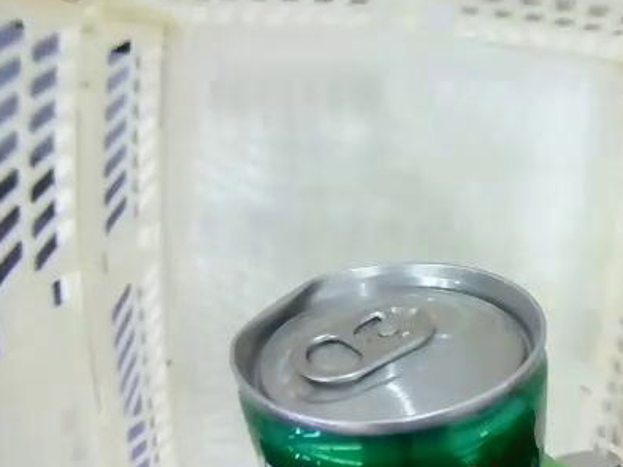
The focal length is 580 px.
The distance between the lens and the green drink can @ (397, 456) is 8.5 cm.
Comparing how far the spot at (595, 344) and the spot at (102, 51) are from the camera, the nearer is the spot at (102, 51).
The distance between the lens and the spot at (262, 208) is 29.0 cm.
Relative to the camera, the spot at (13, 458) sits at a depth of 15.1 cm.
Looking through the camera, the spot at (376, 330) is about 11.1 cm away.
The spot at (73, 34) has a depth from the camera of 18.0 cm.
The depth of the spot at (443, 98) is 26.8 cm.
